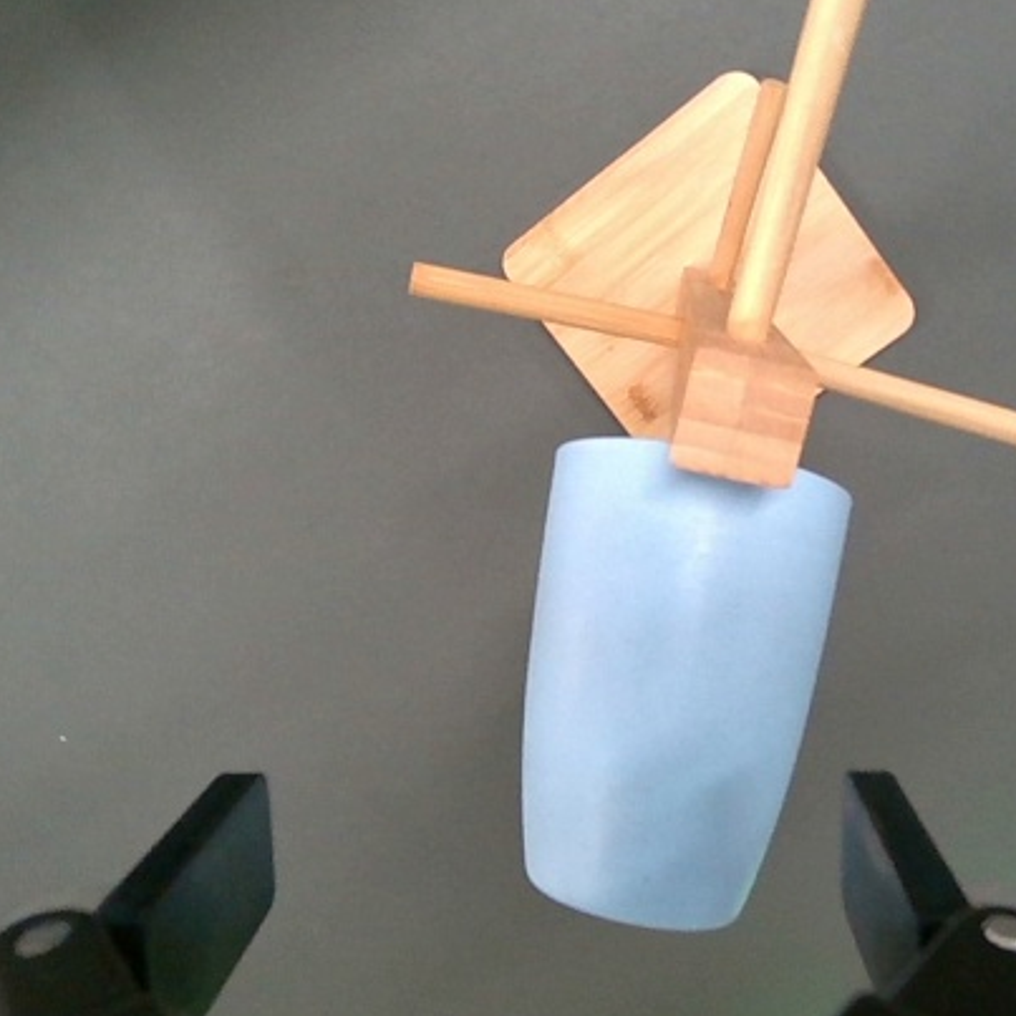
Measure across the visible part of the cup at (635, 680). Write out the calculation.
True span ≈ 6.4 cm
Opposite edges: (531, 660), (806, 714)
Span in pixels = √((806 − 531)² + (714 − 660)²) = 280 px
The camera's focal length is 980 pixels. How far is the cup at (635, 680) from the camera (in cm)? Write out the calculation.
Depth = focal length × true span ÷ span in pixels = 980 × 6.4 ÷ 280 = 22.4 cm
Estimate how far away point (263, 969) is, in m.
0.641
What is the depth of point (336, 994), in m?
0.642
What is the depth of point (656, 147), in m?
0.493
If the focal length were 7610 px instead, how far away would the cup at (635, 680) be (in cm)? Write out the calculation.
Depth = focal length × true span ÷ span in pixels = 7610 × 6.4 ÷ 280 = 173.9 cm
